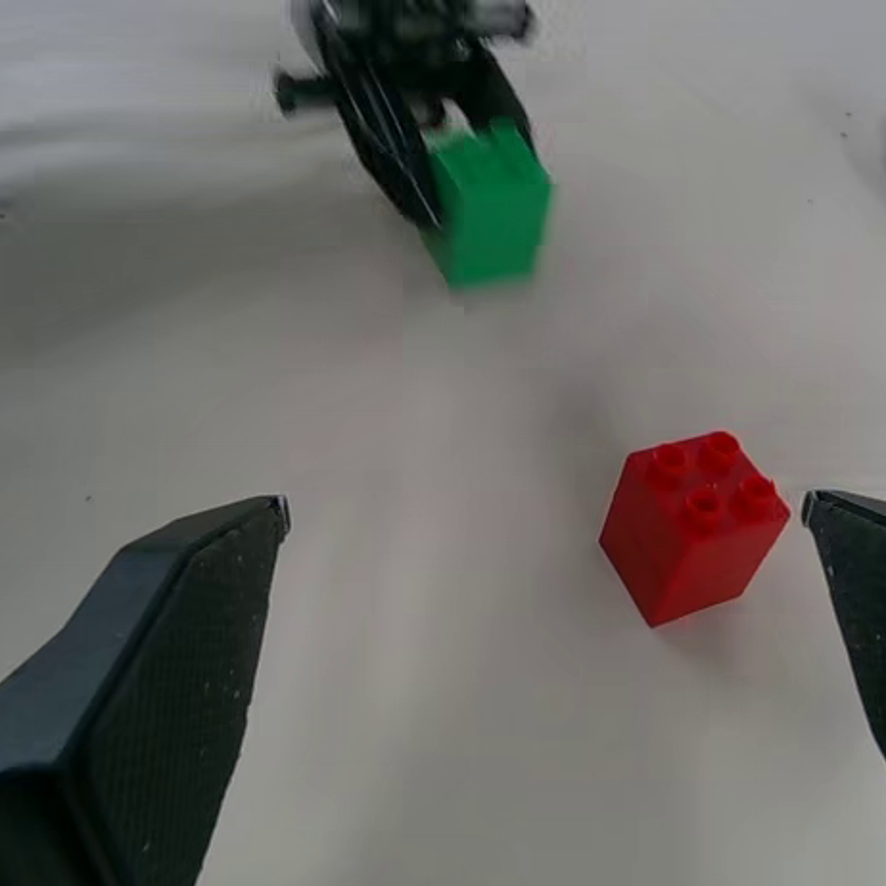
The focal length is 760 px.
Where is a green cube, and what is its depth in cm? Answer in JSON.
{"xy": [493, 183], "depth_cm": 25.4}
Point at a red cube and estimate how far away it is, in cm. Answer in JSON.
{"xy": [699, 516], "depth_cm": 17.6}
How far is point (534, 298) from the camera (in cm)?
29.6
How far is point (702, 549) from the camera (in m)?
0.180
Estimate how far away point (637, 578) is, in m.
0.204
